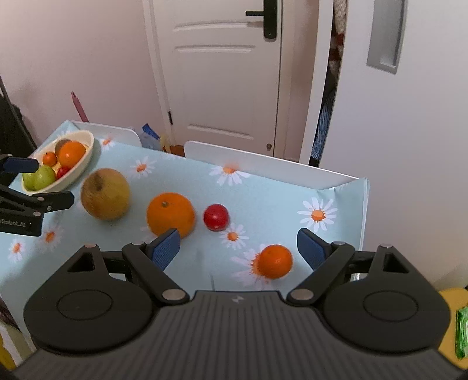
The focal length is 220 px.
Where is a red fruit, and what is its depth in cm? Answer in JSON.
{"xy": [215, 215], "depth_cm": 25.0}
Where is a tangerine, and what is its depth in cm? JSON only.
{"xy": [72, 150], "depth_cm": 31.9}
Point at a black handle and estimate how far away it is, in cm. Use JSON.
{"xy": [270, 5], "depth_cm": 75.0}
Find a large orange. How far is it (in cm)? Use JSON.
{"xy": [169, 210], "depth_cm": 23.3}
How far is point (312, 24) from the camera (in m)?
0.762
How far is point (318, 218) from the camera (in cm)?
26.7
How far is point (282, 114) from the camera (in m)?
1.164
